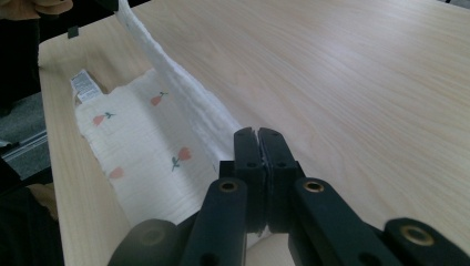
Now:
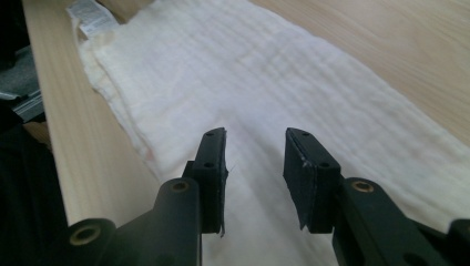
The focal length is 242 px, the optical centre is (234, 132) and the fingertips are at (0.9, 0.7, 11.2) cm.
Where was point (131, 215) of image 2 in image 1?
out of view
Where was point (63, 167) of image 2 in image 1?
[64, 225]
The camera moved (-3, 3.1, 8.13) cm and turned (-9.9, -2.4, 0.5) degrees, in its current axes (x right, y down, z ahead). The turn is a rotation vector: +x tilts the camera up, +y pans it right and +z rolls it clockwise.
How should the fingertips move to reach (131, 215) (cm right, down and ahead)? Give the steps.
In image 1: out of view, so can't triangulate
Depth by eye ≈ 13.2 cm
Right of the camera = (x - centre x) × depth / focal length = (131 - 234) × 13.2 / 242 = -5.6 cm
Down from the camera = (y - centre y) × depth / focal length = (215 - 132) × 13.2 / 242 = 4.5 cm
Offset = (right, down, depth) - fingertips = (-5.6, 4.5, 13.2) - (0.9, 0.7, 11.2) = (-6.5, 3.8, 2.0) cm
Would the fingertips close on that exact spot? no
